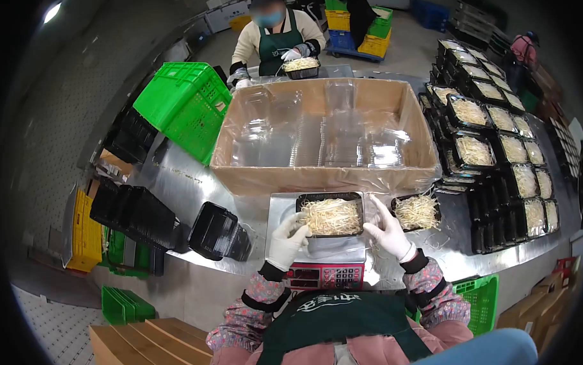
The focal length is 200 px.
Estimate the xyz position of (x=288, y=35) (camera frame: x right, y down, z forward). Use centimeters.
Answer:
(-1.7, -82.4, 88.0)

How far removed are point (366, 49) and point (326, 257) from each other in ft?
8.878

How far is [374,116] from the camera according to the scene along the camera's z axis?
2.574ft

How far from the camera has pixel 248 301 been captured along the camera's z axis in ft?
1.167

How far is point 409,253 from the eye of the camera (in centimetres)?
34.7

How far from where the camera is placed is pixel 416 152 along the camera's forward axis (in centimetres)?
60.1

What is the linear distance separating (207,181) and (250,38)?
855mm

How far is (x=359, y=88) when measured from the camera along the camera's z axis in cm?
71.5

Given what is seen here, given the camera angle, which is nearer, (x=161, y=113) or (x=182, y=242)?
(x=161, y=113)

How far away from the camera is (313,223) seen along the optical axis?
0.504m

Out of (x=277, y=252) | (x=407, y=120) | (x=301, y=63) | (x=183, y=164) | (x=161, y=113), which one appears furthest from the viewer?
(x=183, y=164)

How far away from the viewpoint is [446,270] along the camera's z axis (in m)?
0.503

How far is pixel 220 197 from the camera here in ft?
2.671

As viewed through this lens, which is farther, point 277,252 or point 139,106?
point 139,106

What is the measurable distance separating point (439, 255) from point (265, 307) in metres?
0.618

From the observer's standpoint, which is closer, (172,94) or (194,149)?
(172,94)

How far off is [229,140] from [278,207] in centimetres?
34.0

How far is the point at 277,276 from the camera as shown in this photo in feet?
1.280

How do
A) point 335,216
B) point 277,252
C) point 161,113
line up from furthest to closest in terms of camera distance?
point 161,113
point 335,216
point 277,252

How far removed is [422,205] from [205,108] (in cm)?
89.2

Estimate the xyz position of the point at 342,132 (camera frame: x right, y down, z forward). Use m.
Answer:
(0.204, -0.202, 0.758)

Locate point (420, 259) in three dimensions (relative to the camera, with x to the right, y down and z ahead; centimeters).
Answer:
(28.7, 17.1, 34.5)

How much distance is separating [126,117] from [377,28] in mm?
2537
